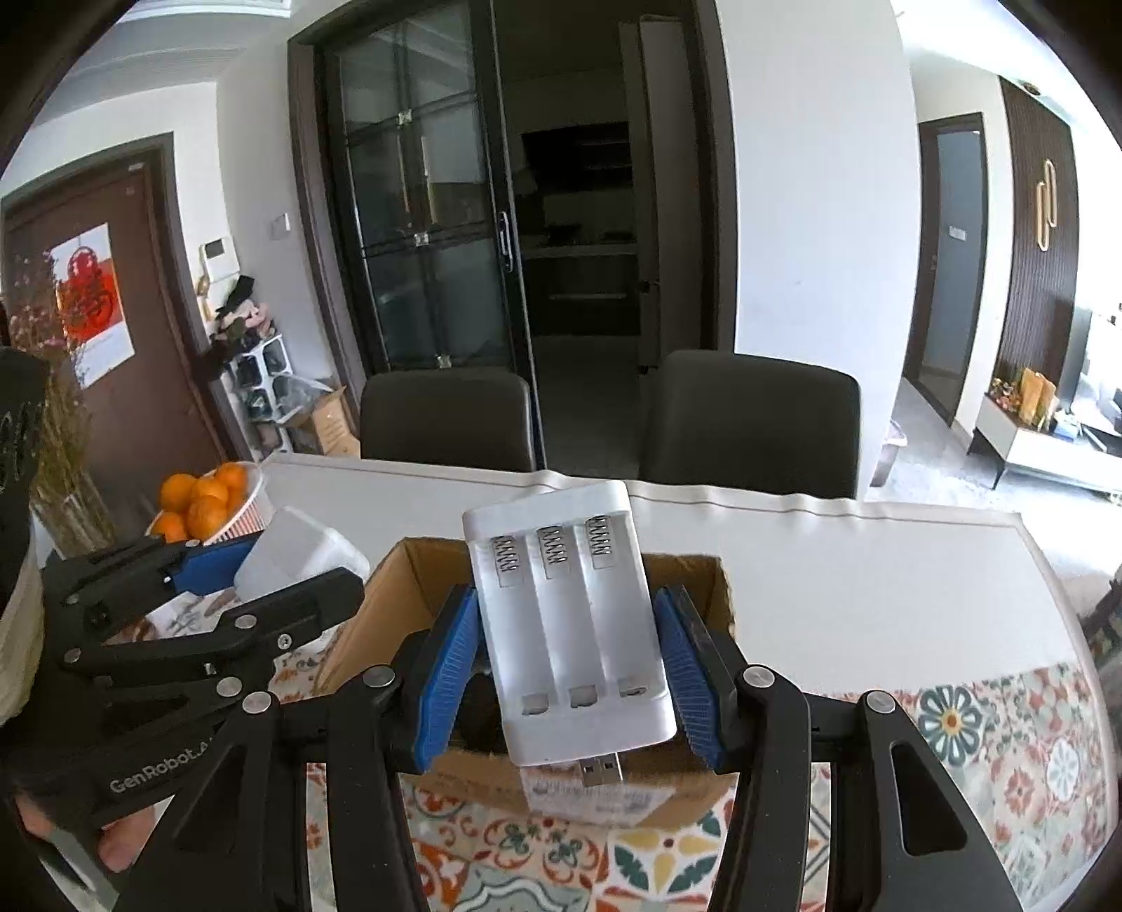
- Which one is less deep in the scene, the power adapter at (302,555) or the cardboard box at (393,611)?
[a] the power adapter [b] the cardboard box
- a
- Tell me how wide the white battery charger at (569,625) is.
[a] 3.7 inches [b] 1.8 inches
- b
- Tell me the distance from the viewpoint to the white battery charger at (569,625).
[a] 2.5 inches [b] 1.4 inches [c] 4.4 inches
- c
